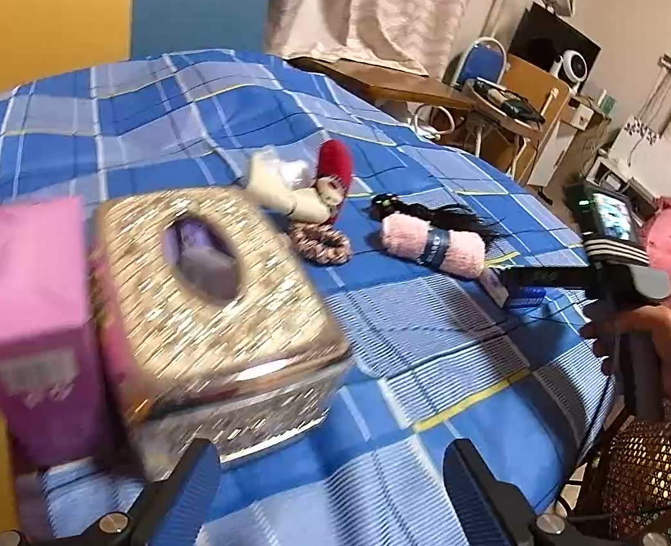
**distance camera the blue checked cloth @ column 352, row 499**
21.8cm

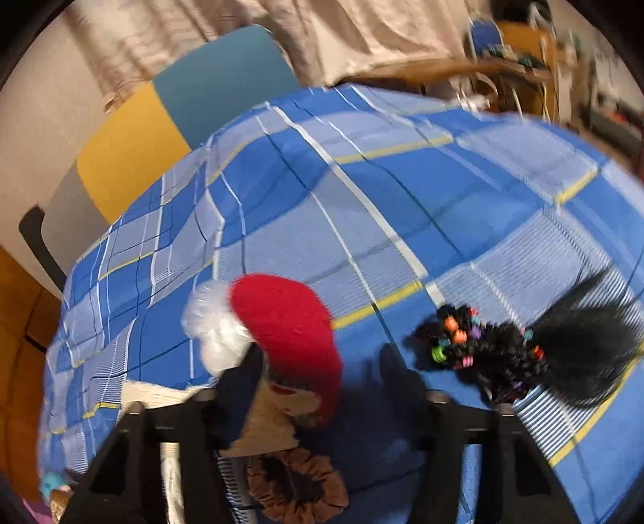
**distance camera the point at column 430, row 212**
18.9cm

